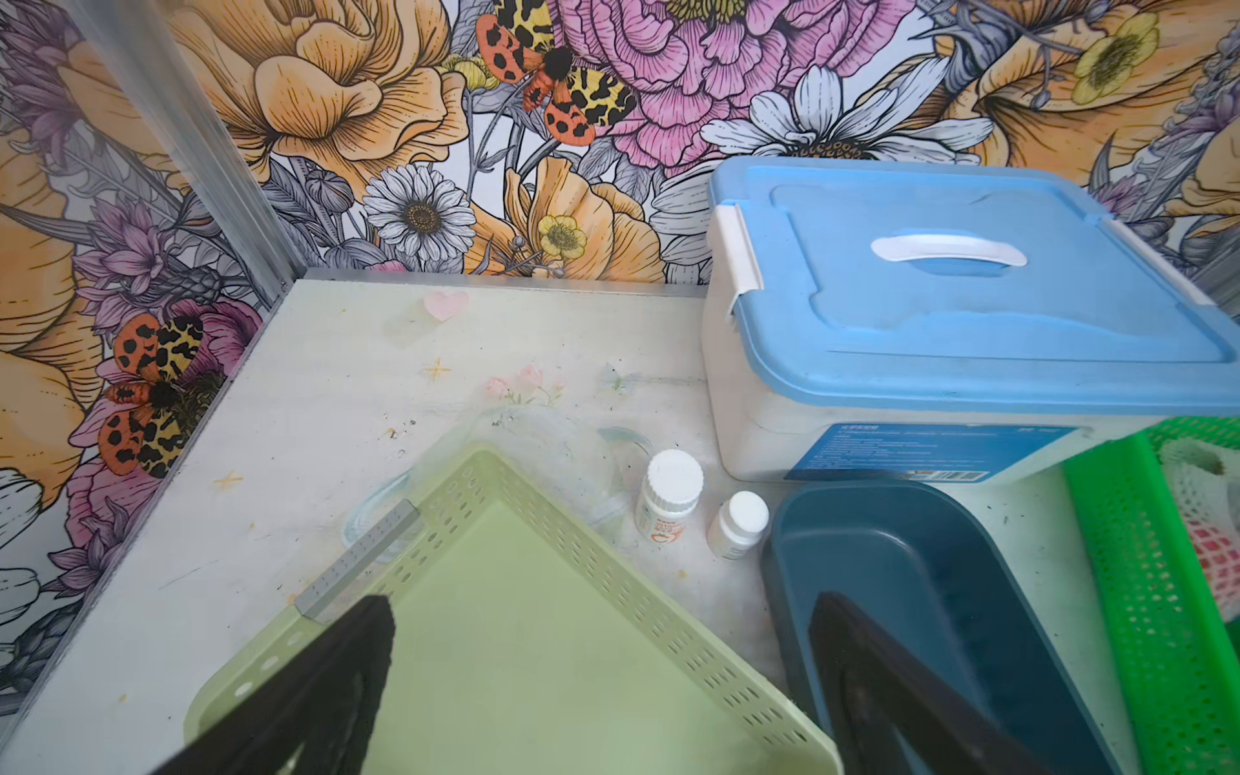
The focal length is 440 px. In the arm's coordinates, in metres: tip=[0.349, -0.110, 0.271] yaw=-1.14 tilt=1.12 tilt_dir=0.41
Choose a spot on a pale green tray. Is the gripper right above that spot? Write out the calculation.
Pale green tray: pixel (537, 644)
Where the gripper would land: (592, 696)
Offset right in the picture ≈ -0.042 m
Offset up in the picture ≈ 0.029 m
Picture right, in the arm's axes = (cos(yaw), sin(yaw)) = (cos(-1.14), sin(-1.14)) = (0.418, -0.909)
Picture up, in the arm's axes = (-sin(yaw), cos(yaw)) = (0.909, 0.418)
Move = offset right × picture right + offset up × picture up = -0.042 × (0.418, -0.909) + 0.029 × (0.909, 0.418) = (0.009, 0.050) m
New position = tip + move = (0.349, -0.110) + (0.009, 0.050) = (0.358, -0.060) m
Length of the move = √(0.009² + 0.050²) = 0.051 m
Lined up (within 0.02 m)? 0.051 ≥ 0.02, so no
